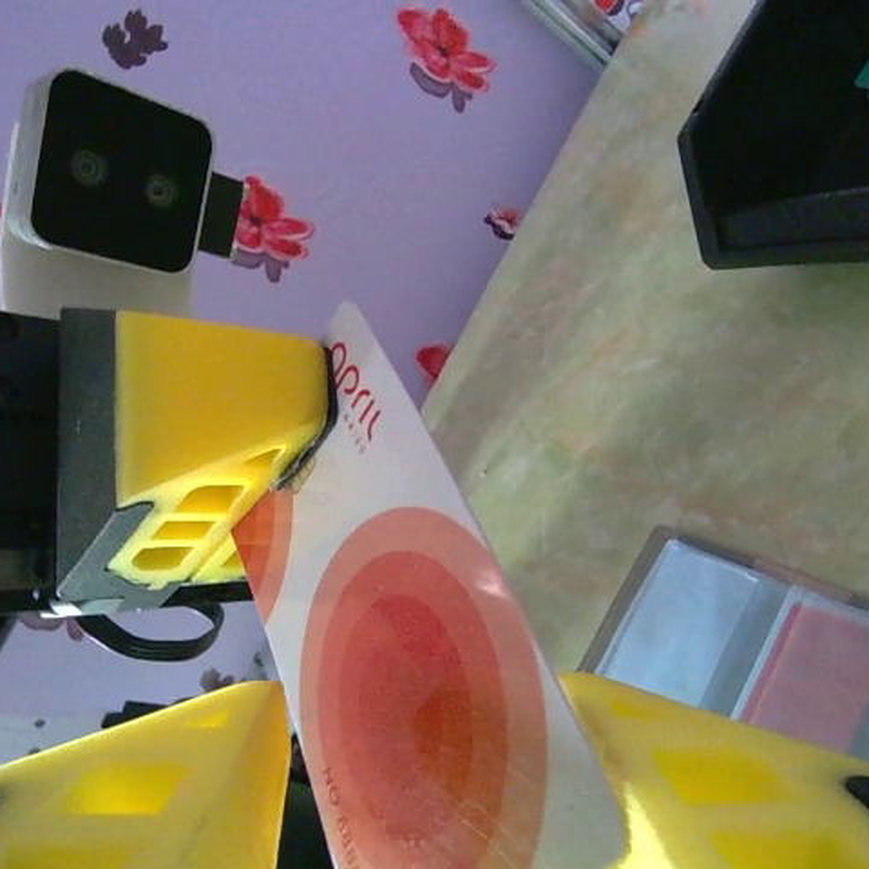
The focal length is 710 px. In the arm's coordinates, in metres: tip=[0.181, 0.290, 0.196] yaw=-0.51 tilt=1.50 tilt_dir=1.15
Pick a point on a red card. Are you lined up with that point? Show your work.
Red card: at (844, 661)
Spot straight below the gripper: (418, 712)
Error right in the picture ≈ 0.000 m
Error up in the picture ≈ 0.092 m
Picture right, in the arm's axes = (cos(yaw), sin(yaw)) = (cos(-0.51), sin(-0.51)) = (0.873, -0.488)
Picture up, in the arm's axes = (-sin(yaw), cos(yaw)) = (0.488, 0.873)
Move = error right * picture right + error up * picture up = 0.000 * (0.873, -0.488) + 0.092 * (0.488, 0.873) = (0.045, 0.080) m
New position = tip + move = (0.181, 0.290) + (0.045, 0.080) = (0.226, 0.370) m
Distance to move = sqrt(0.045^2 + 0.080^2) = 0.092 m
Lined up (within 0.02 m)? 0.092 >= 0.02, so no
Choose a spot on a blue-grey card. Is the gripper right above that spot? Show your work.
Blue-grey card: at (690, 607)
Spot straight below the gripper: (418, 712)
Error right in the picture ≈ -0.039 m, ignoring height (the point only appears right of the landing spot because of the viewpoint)
Error up in the picture ≈ 0.148 m
Picture right, in the arm's axes = (cos(yaw), sin(yaw)) = (cos(-0.51), sin(-0.51)) = (0.873, -0.488)
Picture up, in the arm's axes = (-sin(yaw), cos(yaw)) = (0.488, 0.873)
Move = error right * picture right + error up * picture up = -0.039 * (0.873, -0.488) + 0.148 * (0.488, 0.873) = (0.038, 0.148) m
New position = tip + move = (0.181, 0.290) + (0.038, 0.148) = (0.219, 0.438) m
Distance to move = sqrt(0.038^2 + 0.148^2) = 0.153 m
Lined up (within 0.02 m)? 0.153 >= 0.02, so no
